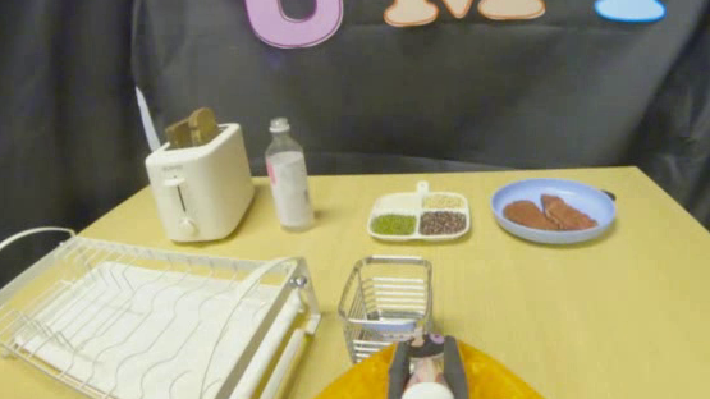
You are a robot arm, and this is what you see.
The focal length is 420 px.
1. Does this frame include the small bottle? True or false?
true
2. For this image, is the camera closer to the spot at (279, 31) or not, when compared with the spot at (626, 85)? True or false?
false
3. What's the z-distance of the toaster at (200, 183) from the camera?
roughly 61.9 cm
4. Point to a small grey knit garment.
I can't answer that: there isn't a small grey knit garment in the photo.
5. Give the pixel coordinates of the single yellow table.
(654, 321)
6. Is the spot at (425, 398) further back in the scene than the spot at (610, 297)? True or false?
false
